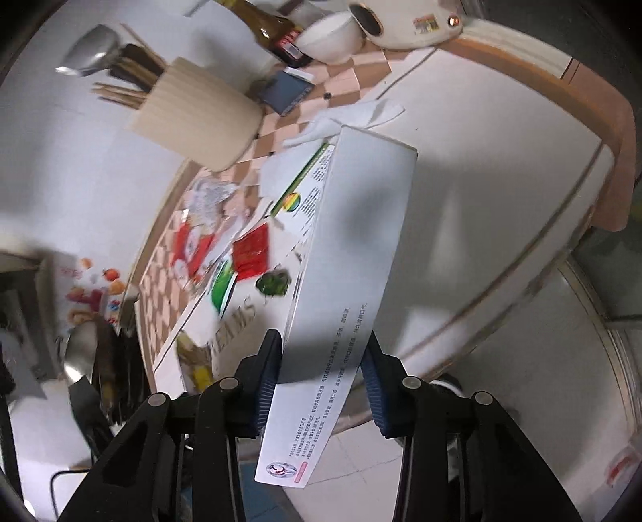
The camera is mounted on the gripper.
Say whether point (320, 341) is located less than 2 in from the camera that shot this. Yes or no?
No.
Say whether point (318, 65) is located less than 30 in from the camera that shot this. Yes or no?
Yes.
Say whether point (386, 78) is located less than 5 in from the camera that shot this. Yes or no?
No.
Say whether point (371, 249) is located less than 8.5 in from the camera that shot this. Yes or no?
Yes.
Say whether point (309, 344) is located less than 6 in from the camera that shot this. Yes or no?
Yes.
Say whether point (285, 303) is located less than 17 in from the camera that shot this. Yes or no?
Yes.
